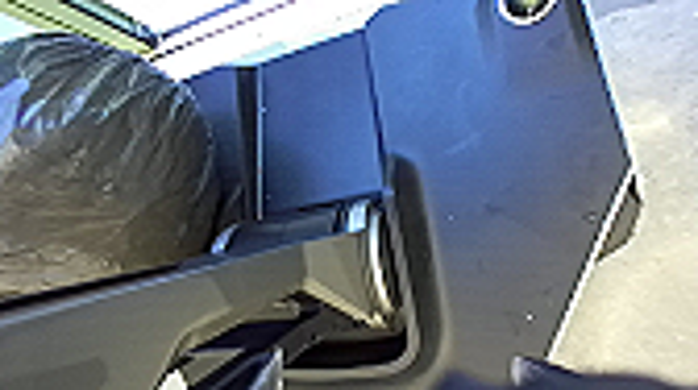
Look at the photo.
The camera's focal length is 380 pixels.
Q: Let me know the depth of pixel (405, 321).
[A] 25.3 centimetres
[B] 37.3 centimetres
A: B
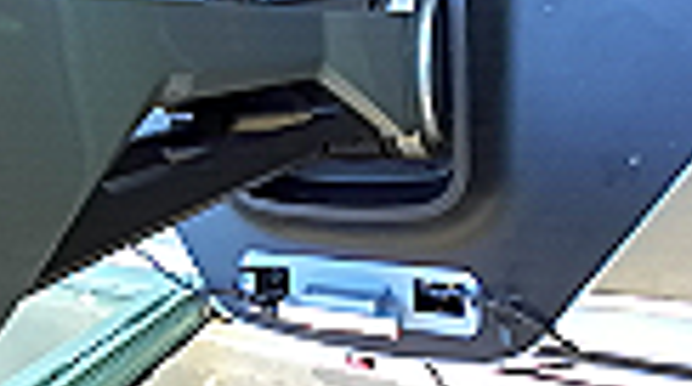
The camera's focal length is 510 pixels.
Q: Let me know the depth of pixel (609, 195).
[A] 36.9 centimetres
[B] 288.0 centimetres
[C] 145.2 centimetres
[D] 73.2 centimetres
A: A
